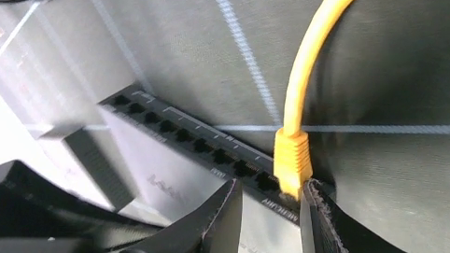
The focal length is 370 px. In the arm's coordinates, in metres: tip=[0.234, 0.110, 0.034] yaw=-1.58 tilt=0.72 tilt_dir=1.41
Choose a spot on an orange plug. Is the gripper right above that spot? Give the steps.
Orange plug: pixel (292, 163)
Going straight down, the gripper lands at: (280, 177)
Error right in the image ≈ 0.006 m
Error up in the image ≈ 0.011 m
Image right, in the arm's axes = (cos(yaw), sin(yaw)) = (cos(-1.58), sin(-1.58)) = (-0.009, -1.000)
Image up, in the arm's axes = (-sin(yaw), cos(yaw)) = (1.000, -0.009)
Move = error right × image right + error up × image up = 0.006 × (-0.009, -1.000) + 0.011 × (1.000, -0.009) = (0.011, -0.006) m
Goal = tip + move = (0.234, 0.110) + (0.011, -0.006) = (0.245, 0.104) m
Length of the move = √(0.011² + (-0.006)²) = 0.013 m
Lined up (within 0.02 m)? 0.013 < 0.02, so yes
